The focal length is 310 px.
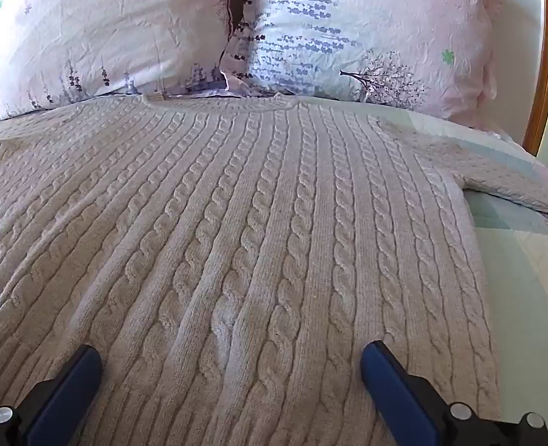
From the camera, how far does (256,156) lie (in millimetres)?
214

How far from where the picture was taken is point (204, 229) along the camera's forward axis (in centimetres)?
14.7

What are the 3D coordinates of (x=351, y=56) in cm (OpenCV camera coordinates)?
(12.3, -25.2, 41.3)

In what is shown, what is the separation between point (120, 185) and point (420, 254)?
0.578ft

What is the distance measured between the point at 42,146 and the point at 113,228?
0.183 m

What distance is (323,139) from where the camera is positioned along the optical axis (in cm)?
25.1

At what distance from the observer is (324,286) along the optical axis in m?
0.126

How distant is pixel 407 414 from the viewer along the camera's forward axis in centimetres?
6.5

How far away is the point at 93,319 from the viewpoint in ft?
0.328

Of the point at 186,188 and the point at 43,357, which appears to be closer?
the point at 43,357

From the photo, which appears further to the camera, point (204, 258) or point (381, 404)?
point (204, 258)

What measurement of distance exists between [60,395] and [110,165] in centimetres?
17.5

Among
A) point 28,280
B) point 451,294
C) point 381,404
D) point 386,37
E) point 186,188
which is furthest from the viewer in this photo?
point 386,37

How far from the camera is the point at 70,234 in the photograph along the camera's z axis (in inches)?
5.27

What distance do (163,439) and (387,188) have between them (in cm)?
18.6

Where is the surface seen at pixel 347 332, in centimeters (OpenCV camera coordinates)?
(2.9, 4.0, 10.9)

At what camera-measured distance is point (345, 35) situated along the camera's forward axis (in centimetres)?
39.6

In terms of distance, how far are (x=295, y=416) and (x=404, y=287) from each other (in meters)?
0.076

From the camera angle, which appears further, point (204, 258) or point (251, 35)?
point (251, 35)

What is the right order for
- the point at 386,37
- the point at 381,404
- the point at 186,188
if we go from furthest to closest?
the point at 386,37, the point at 186,188, the point at 381,404

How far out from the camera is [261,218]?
158mm

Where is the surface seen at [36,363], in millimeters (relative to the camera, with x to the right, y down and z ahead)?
(-86, 50, 81)

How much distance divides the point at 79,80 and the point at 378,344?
453 millimetres
